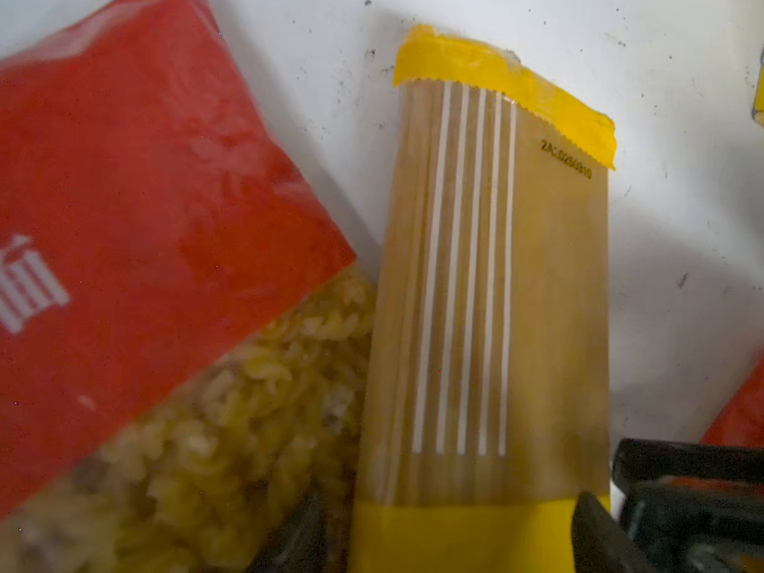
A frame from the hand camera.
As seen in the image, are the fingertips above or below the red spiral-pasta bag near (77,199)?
below
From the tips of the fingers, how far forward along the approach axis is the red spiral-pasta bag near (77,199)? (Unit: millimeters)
14
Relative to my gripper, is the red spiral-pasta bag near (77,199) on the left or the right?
left
